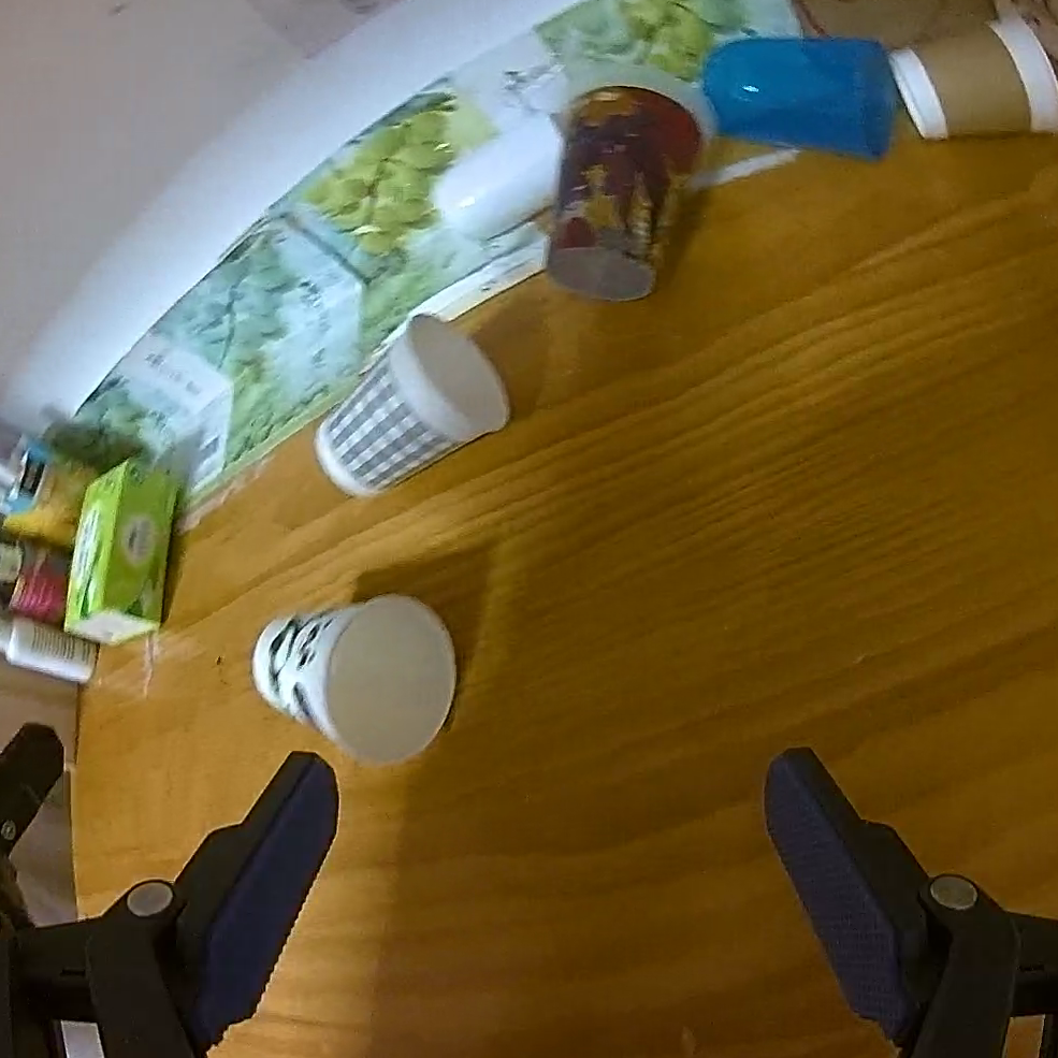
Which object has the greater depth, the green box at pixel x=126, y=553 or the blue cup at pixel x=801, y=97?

Of the pair the green box at pixel x=126, y=553 and the blue cup at pixel x=801, y=97, the one farther out is the green box.

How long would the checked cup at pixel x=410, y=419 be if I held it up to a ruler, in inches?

Taking its longest dimension, the checked cup at pixel x=410, y=419 measures about 4.0 in.

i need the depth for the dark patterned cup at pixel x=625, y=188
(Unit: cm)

In this image, the depth of the dark patterned cup at pixel x=625, y=188 is roughly 27.6 cm.

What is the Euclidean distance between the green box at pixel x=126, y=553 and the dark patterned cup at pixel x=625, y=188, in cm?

A straight line from the green box at pixel x=126, y=553 to the dark patterned cup at pixel x=625, y=188 would be 43.3 cm long.

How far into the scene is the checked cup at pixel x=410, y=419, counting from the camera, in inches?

The checked cup at pixel x=410, y=419 has a depth from the camera of 11.9 in.

